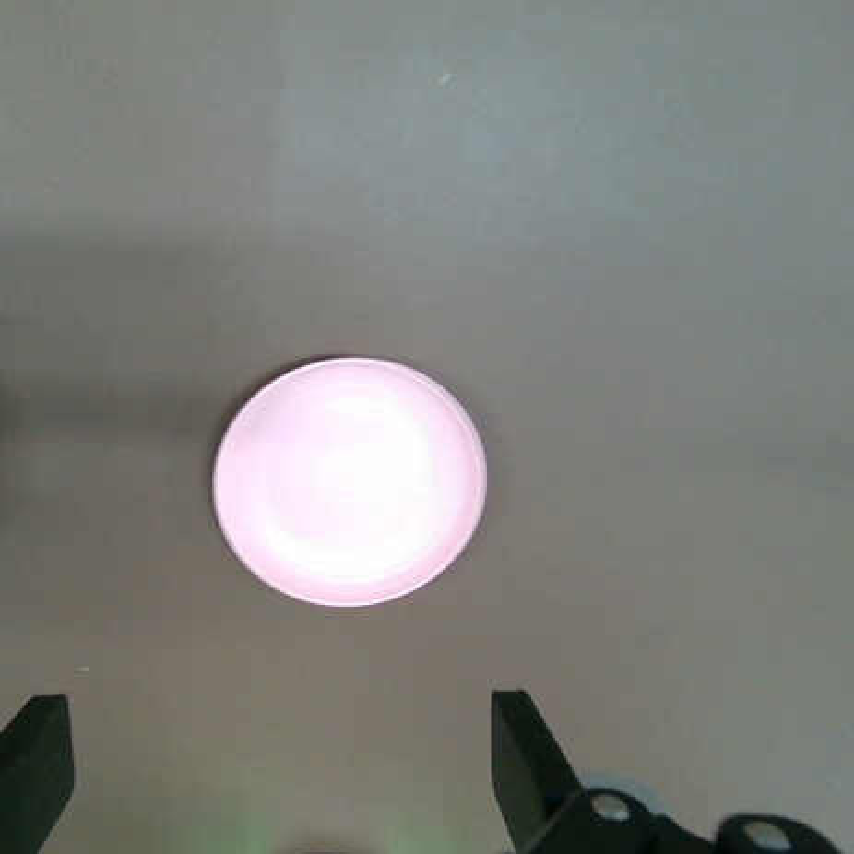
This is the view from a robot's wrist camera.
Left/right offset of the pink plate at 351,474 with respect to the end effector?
Right: 3.1 centimeters
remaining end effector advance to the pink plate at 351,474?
37.5 centimeters
